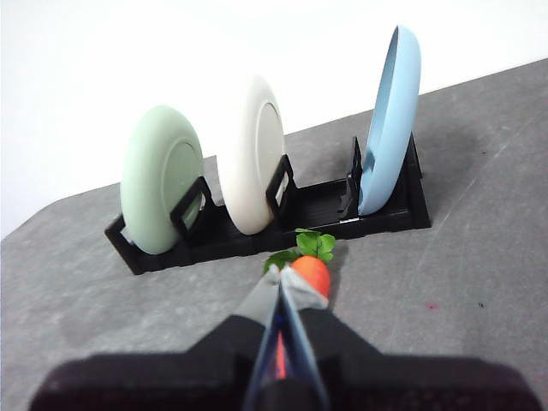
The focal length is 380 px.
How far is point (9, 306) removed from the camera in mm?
604

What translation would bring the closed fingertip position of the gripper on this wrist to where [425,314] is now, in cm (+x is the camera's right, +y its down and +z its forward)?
(11.8, 6.5, 18.4)

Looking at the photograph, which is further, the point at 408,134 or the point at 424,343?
the point at 408,134

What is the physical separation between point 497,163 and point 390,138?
200 millimetres

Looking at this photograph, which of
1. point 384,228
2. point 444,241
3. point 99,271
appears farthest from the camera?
point 99,271

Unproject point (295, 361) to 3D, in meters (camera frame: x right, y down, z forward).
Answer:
(0.004, 0.039, 0.096)

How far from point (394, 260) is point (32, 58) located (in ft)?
2.808

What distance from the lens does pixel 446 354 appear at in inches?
11.13

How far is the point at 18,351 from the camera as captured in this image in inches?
19.19

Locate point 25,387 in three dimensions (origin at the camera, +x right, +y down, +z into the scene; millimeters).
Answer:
(-281, 202, 423)

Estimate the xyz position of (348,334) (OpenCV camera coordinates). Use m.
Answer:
(0.015, 0.030, 0.088)

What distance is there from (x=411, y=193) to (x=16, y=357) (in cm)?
51.0

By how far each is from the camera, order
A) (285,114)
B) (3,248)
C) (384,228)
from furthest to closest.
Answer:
(3,248) → (285,114) → (384,228)

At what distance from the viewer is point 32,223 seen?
37.02 inches

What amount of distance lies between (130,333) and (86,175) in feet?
2.145

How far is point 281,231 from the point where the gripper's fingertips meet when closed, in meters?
0.332

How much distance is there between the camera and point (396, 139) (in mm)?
336

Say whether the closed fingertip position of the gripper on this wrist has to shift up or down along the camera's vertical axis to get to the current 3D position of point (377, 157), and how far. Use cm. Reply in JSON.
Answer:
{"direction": "up", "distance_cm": 6.8}

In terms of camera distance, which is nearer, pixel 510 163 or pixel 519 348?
pixel 519 348

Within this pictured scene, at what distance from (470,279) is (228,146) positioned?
25.0 cm

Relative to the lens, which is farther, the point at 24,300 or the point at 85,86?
the point at 85,86

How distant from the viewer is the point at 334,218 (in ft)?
1.542

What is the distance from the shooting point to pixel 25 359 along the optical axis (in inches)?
18.41

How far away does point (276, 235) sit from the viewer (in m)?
0.463

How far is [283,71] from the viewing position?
0.751 metres

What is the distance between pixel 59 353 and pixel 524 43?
83.2 cm

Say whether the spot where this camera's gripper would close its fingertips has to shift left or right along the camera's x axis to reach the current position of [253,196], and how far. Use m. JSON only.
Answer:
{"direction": "left", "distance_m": 0.030}
